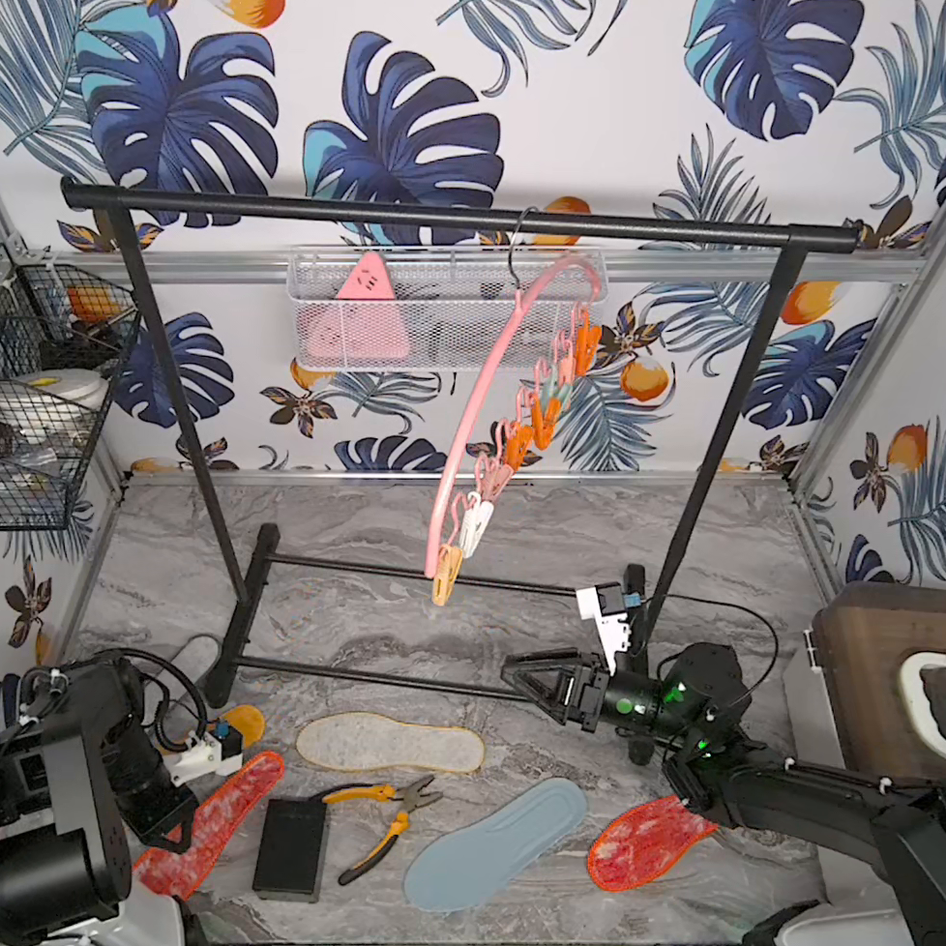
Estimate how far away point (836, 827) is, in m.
0.54
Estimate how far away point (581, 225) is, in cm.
55.1
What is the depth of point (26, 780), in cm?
49.8
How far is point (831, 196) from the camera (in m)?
0.90
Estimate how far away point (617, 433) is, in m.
1.22
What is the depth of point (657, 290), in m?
1.00
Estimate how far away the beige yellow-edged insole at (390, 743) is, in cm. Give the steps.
Opposite edges: (295, 740), (485, 746)
Real size ≈ 24.5 cm
Size in pixels = √((485 − 295)² + (746 − 740)²) = 190 px
Focal length ≈ 720 px
Depth = focal length × real size ÷ size in pixels = 720 × 24.5 ÷ 190 = 92.8 cm
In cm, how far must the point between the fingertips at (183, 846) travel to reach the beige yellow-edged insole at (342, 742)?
22.1
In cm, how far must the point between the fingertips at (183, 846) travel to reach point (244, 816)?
7.5
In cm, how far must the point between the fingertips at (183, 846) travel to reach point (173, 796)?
10.3
